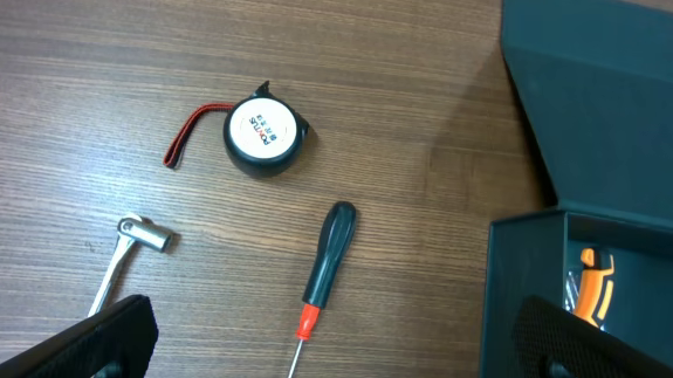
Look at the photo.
**If the gripper moves 21 cm in the direction it points, is it still short of the screwdriver at (338, 228), or not? Format: JSON**
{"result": false}

**On which side, left or right, of the fingers is the round black tape measure at (265, 129)? Format: JSON**
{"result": "left"}

**What is the projected distance from the fingertips to the round black tape measure at (265, 129) along the approach direction, in centimeters? Round it. Format: JSON**
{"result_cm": 17}

**Gripper pointing at the screwdriver at (338, 228) with under 4 cm of offset from its axis? Format: JSON**
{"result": false}

